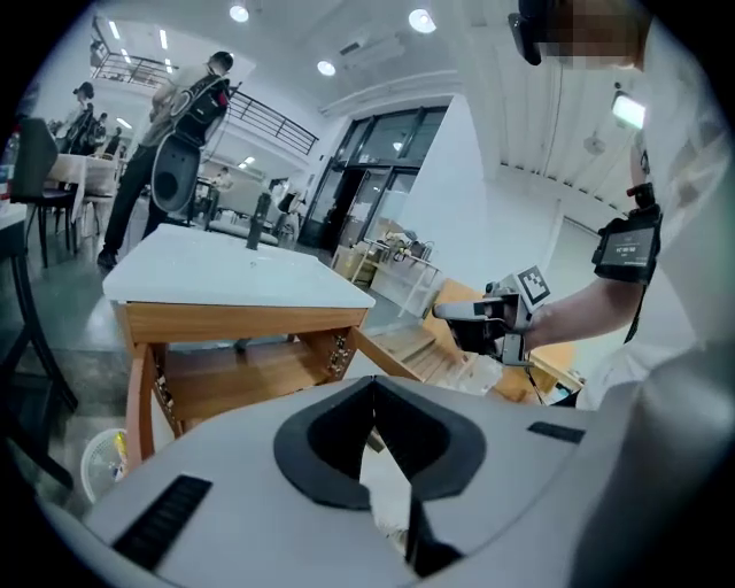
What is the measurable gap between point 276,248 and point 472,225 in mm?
2576

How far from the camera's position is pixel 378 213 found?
3570 mm

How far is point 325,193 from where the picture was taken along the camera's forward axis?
14.003 ft

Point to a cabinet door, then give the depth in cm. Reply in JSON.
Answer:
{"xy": [384, 356], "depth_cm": 48.7}

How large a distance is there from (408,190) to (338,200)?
1.922m

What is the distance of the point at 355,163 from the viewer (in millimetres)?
3937

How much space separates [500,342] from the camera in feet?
0.749

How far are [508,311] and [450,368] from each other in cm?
193.1

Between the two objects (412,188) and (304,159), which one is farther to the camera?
(304,159)

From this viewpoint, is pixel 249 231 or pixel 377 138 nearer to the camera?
pixel 249 231

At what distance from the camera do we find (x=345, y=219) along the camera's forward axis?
3.995m

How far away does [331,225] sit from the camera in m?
4.270

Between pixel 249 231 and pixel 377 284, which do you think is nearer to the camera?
pixel 249 231

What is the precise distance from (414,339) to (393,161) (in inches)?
147.46

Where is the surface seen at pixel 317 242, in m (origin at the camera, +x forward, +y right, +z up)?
(4.339, -1.359, 1.316)

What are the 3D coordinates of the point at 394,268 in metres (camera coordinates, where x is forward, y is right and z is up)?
(2.570, 0.374, 0.376)

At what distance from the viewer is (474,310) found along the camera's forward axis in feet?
0.764

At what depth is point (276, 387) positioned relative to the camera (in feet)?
1.542
